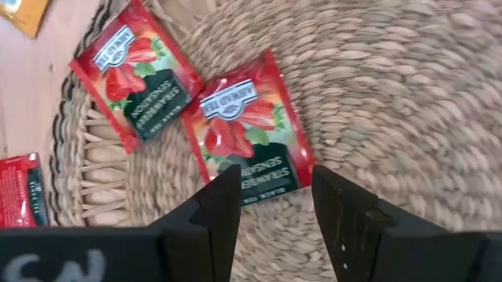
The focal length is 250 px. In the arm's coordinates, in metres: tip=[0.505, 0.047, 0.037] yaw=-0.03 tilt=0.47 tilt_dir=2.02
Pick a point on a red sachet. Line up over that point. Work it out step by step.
Red sachet: at (245, 131)
Going straight down, the gripper lands at: (281, 176)
Gap right in the image ≈ -0.021 m
Gap up in the image ≈ 0.024 m
Image right, in the arm's axes = (cos(yaw), sin(yaw)) = (cos(-0.03), sin(-0.03)) = (1.000, -0.030)
Image up, in the arm's axes = (-sin(yaw), cos(yaw)) = (0.030, 1.000)
Move = gap right × image right + gap up × image up = -0.021 × (1.000, -0.030) + 0.024 × (0.030, 1.000) = (-0.020, 0.025) m
Goal = tip + move = (0.505, 0.047) + (-0.020, 0.025) = (0.485, 0.072) m
Length of the move = √((-0.020)² + 0.025²) = 0.032 m
Lined up already (within 0.02 m)? 0.032 ≥ 0.02, so no
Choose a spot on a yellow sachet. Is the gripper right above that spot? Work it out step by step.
Yellow sachet: at (21, 12)
Going straight down, the gripper lands at: (281, 176)
Gap right in the image ≈ -0.196 m
Gap up in the image ≈ 0.117 m
Image right, in the arm's axes = (cos(yaw), sin(yaw)) = (cos(-0.03), sin(-0.03)) = (1.000, -0.030)
Image up, in the arm's axes = (-sin(yaw), cos(yaw)) = (0.030, 1.000)
Move = gap right × image right + gap up × image up = -0.196 × (1.000, -0.030) + 0.117 × (0.030, 1.000) = (-0.192, 0.123) m
Goal = tip + move = (0.505, 0.047) + (-0.192, 0.123) = (0.313, 0.170) m
Length of the move = √((-0.192)² + 0.123²) = 0.228 m
Lined up (within 0.02 m)? 0.228 ≥ 0.02, so no
